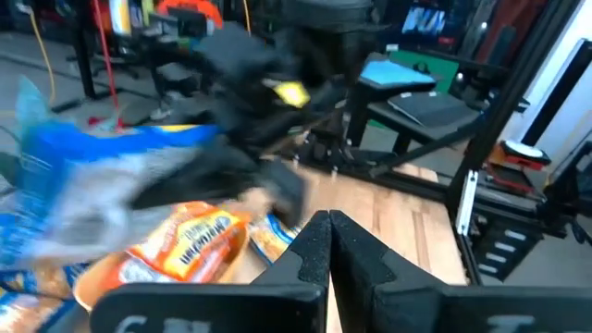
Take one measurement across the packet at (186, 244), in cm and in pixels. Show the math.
Real size ≈ 12.0 cm
Edges: (158, 272), (222, 210)
Apparent size = √((222 - 158)² + (272 - 210)²) = 89 px
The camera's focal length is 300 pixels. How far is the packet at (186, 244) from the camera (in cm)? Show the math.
Distance = focal length · real size / apparent size = 300 · 12.0 / 89 = 40.4 cm
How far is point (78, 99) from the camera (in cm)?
267.4
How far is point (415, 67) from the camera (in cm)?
150.2
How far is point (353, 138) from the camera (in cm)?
126.1
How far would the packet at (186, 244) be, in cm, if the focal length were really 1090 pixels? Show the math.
Distance = focal length · real size / apparent size = 1090 · 12.0 / 89 = 147.0 cm
